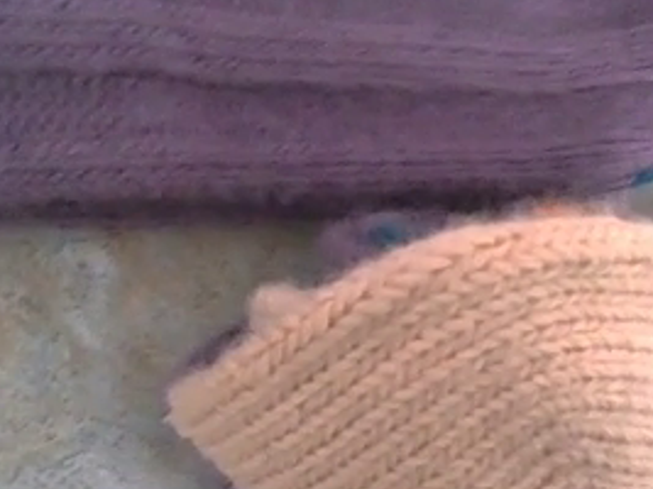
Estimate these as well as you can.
Between point (365, 287) and point (419, 172), which is at greater depth? Tell me briefly. point (419, 172)
Could you tell me how far apart point (365, 287) and point (419, 172) really are? A rough figure will do. Tell me briefly. roughly 3 centimeters
What distance is point (81, 111) from the camera at? A rough figure will do. Answer in a sentence. Its depth is about 9 centimeters.
